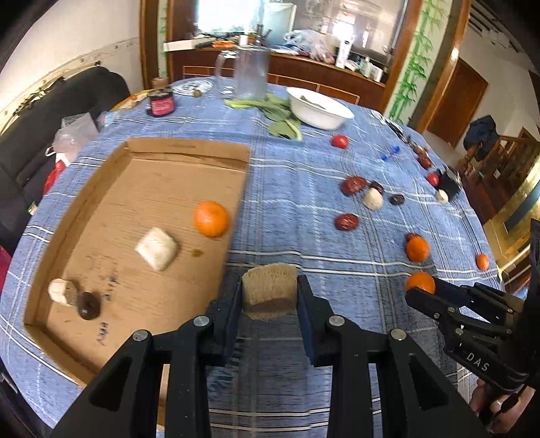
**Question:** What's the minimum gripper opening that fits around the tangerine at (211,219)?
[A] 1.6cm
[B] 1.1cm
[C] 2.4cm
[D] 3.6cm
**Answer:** [D]

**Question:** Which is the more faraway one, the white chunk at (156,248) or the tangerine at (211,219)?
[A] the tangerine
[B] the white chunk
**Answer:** [A]

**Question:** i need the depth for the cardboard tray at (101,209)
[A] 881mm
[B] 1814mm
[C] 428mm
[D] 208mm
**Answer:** [D]

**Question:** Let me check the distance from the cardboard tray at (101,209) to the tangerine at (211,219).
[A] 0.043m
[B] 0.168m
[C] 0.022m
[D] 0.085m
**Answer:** [B]

